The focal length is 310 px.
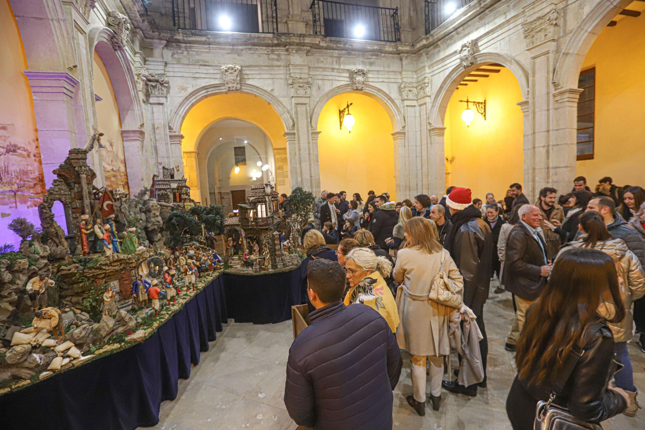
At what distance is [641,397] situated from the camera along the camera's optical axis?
2.97 m

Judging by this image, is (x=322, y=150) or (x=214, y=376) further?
(x=322, y=150)

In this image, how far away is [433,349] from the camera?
2781mm

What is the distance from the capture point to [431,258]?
2.66 m

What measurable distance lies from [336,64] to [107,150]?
793 cm

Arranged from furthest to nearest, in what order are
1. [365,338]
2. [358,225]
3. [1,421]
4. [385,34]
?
[385,34]
[358,225]
[1,421]
[365,338]

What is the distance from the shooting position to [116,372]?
2.71m

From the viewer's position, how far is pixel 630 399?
6.95 feet

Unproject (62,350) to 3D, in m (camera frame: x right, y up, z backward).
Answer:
(-2.15, -1.12, -2.56)

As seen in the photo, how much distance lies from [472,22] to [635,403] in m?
10.3

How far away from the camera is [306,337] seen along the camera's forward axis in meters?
1.50

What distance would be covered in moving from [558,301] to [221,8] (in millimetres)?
14713

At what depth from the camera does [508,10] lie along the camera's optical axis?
8.36 metres

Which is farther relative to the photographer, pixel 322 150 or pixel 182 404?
pixel 322 150

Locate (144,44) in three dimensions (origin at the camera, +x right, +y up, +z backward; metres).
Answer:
(-5.35, 5.14, -9.34)

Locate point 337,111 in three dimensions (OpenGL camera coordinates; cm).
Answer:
(71, 486, -1459)

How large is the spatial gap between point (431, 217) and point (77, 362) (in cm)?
378

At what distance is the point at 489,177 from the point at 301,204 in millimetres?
9024

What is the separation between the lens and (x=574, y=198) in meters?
4.71

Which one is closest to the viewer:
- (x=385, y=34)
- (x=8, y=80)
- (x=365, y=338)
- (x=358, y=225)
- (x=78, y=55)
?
(x=365, y=338)

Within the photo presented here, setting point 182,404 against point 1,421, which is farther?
point 182,404

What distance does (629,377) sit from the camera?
2.50 meters

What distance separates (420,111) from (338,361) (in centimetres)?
1229
